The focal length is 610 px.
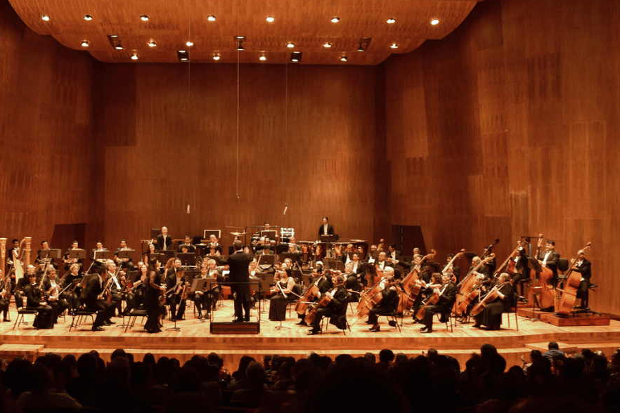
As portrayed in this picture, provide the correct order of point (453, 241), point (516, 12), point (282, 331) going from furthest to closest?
point (453, 241), point (516, 12), point (282, 331)

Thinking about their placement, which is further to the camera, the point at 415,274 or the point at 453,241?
the point at 453,241

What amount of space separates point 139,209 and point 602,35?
13104 millimetres

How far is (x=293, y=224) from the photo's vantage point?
19.1m

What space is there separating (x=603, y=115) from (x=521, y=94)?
1.89 meters

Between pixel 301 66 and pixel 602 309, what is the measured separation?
37.4 feet

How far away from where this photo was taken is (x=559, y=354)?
5.70 metres

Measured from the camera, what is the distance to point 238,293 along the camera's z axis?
10203 mm

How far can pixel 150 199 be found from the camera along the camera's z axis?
1863 centimetres

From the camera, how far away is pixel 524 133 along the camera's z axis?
13149mm

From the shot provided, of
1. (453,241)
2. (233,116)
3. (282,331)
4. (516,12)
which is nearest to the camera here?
(282,331)

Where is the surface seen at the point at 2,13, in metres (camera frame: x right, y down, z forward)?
(-7.11, -4.46, 13.73)

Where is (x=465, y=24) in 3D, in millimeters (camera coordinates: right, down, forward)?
(3736, -4394, 15142)

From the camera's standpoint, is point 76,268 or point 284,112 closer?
point 76,268

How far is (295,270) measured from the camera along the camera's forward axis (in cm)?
1204

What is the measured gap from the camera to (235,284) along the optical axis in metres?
10.1

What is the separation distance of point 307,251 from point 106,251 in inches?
213

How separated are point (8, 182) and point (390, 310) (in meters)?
9.96

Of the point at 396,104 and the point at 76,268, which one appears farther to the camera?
the point at 396,104

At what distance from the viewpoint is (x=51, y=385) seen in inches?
152

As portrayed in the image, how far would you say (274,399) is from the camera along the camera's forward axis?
8.54 ft

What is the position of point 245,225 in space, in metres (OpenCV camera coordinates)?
(-2.06, 0.62, 19.25)

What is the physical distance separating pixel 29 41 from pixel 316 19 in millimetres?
7289
